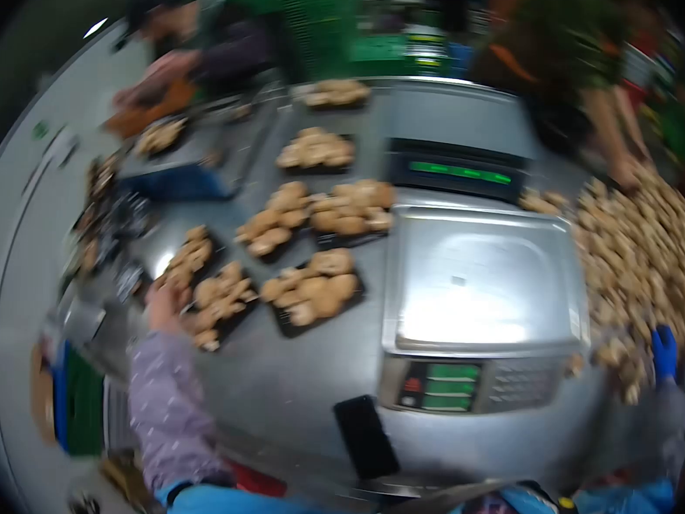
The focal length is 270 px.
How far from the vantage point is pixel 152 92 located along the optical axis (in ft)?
1.999

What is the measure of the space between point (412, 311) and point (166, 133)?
2.443 feet

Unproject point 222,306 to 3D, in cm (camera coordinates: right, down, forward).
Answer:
(-25.4, 10.4, 52.3)

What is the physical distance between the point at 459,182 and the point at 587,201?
0.380 m

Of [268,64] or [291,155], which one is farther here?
[268,64]

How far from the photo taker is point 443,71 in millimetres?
1561

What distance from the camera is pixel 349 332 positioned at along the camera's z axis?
48.4 centimetres

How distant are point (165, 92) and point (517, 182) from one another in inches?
43.20

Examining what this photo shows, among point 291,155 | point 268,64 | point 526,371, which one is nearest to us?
point 526,371

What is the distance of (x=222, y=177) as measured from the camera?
27.63 inches

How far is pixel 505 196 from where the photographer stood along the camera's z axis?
1.640 ft

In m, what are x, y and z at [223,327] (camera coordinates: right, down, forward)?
(-0.259, 0.151, 0.532)

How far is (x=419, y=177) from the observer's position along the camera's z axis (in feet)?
1.763

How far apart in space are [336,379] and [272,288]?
0.209 m

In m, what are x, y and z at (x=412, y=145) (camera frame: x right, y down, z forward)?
(0.144, -0.230, 0.511)

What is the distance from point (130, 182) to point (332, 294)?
2.709ft

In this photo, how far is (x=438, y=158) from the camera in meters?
0.506

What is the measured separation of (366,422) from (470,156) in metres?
0.558

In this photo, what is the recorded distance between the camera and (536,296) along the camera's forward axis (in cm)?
33.6

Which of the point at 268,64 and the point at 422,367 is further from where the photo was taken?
the point at 268,64

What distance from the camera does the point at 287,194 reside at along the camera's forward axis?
0.583m

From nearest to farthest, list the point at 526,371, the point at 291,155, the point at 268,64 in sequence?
the point at 526,371 < the point at 291,155 < the point at 268,64
